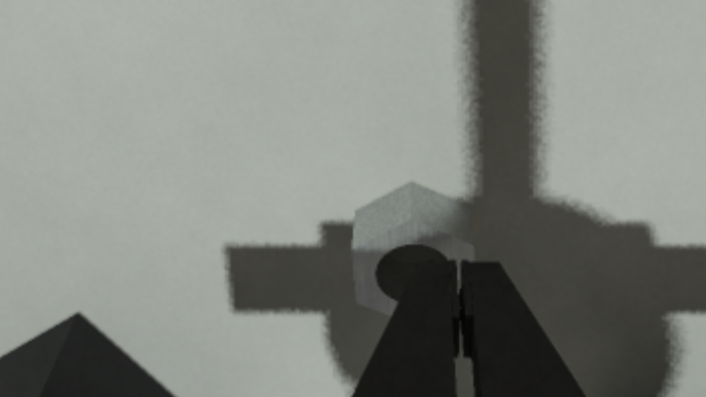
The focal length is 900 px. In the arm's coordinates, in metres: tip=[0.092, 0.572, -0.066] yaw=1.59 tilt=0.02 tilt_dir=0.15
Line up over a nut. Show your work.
Nut: pixel (400, 225)
Where the gripper would land: (455, 247)
Error right in the image ≈ -0.012 m
Error up in the image ≈ 0.006 m
Image right, in the arm's axes = (cos(yaw), sin(yaw)) = (cos(1.59), sin(1.59)) = (-0.019, 1.000)
Image up, in the arm's axes = (-sin(yaw), cos(yaw)) = (-1.000, -0.019)
Move = error right × image right + error up × image up = -0.012 × (-0.019, 1.000) + 0.006 × (-1.000, -0.019) = (-0.006, -0.012) m
Goal = tip + move = (0.092, 0.572) + (-0.006, -0.012) = (0.086, 0.560) m
Length of the move = √((-0.006)² + (-0.012)²) = 0.013 m
Lined up before the move (within 0.02 m)? 0.013 < 0.02, so yes
